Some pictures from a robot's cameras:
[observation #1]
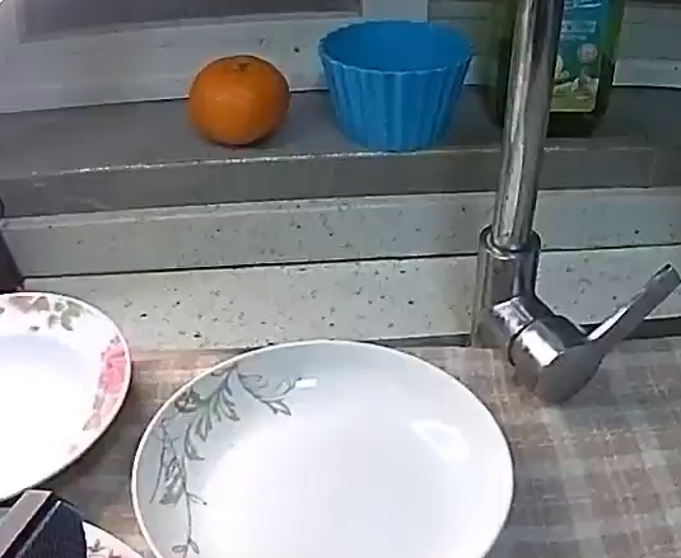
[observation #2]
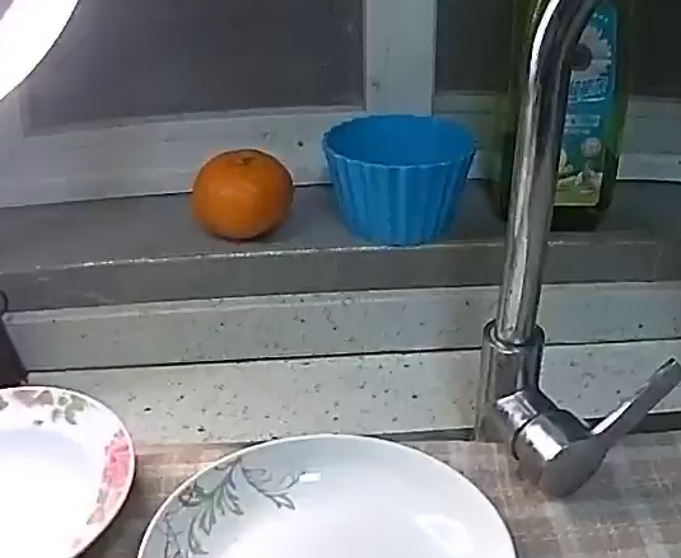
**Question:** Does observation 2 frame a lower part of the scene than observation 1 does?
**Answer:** No.

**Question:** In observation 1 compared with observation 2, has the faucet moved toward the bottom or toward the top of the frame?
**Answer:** Toward the top.

